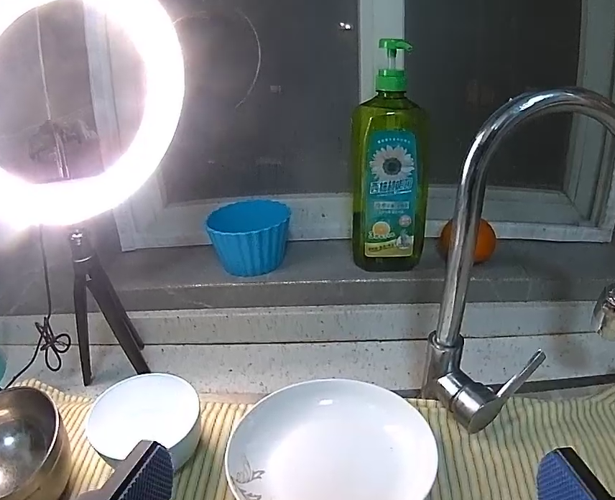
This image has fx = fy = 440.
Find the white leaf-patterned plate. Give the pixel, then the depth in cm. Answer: (x=333, y=460), 36.2 cm
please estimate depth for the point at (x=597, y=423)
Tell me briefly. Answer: The camera is 35.7 cm from the point at (x=597, y=423).
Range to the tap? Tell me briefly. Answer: The tap sits about 33.7 cm away.
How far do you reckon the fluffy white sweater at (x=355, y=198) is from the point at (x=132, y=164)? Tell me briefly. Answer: I'd need a view that shows the fluffy white sweater, and this one doesn't.
